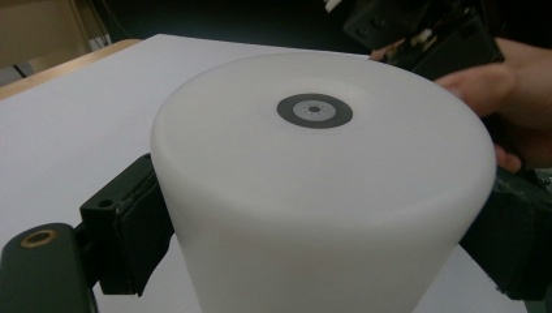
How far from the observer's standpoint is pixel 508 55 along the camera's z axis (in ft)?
0.495

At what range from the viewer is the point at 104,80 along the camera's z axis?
37.4 centimetres

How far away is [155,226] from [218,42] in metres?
0.478

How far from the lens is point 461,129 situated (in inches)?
2.41

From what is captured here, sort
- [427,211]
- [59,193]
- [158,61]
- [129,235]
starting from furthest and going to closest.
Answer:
1. [158,61]
2. [59,193]
3. [129,235]
4. [427,211]

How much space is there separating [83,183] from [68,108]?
0.142 metres

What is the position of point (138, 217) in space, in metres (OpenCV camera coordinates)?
(-0.034, 0.015, 0.069)

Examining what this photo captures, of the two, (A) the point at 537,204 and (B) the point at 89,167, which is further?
(B) the point at 89,167

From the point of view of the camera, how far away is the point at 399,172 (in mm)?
52

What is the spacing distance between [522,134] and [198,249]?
0.185m

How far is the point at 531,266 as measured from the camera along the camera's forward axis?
0.066m

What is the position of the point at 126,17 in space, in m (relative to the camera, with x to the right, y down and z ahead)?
(-0.644, -0.602, 1.212)

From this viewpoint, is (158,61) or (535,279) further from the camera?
(158,61)

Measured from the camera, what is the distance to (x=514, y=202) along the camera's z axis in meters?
0.066

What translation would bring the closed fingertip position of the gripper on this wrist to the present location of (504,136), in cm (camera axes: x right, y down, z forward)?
(12.2, -1.4, 5.0)

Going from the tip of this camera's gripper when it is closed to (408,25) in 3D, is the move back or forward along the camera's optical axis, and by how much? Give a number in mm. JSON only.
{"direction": "forward", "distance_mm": 32}

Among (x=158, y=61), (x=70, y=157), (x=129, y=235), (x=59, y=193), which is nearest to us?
(x=129, y=235)

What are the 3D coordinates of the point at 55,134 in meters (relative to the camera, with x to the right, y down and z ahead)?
(-0.217, -0.022, 0.275)

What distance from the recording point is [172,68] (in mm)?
406

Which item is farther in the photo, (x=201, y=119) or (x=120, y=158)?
(x=120, y=158)

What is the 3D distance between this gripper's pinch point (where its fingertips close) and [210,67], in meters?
0.343

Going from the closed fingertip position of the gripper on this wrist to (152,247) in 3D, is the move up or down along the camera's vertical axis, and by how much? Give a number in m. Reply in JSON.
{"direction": "down", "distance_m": 0.022}

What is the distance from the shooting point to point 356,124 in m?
0.063

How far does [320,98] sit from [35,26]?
6.329ft

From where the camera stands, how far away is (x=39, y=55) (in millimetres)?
1480

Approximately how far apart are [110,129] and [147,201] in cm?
25.3

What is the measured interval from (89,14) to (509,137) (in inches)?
80.27
